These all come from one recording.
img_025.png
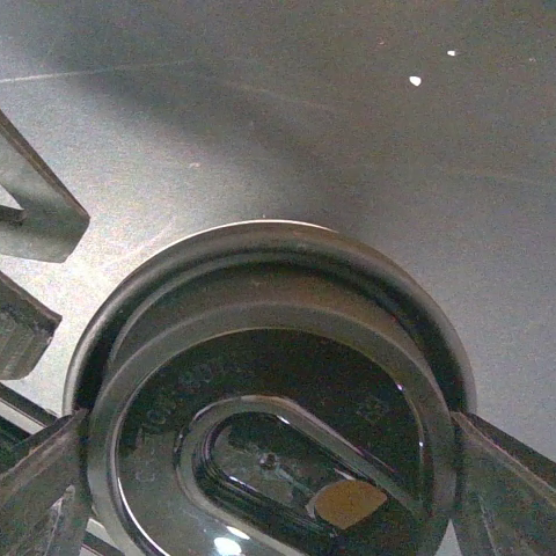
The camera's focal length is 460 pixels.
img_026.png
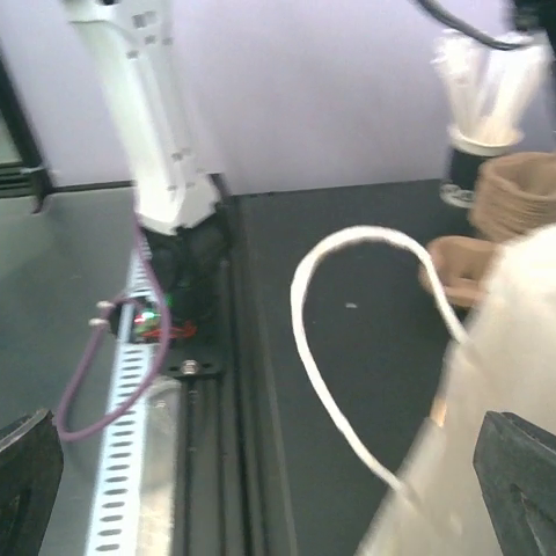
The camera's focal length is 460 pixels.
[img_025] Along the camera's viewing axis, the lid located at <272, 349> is three inches out.
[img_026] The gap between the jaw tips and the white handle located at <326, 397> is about fifteen inches.
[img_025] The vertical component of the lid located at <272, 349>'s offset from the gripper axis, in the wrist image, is one inch up.
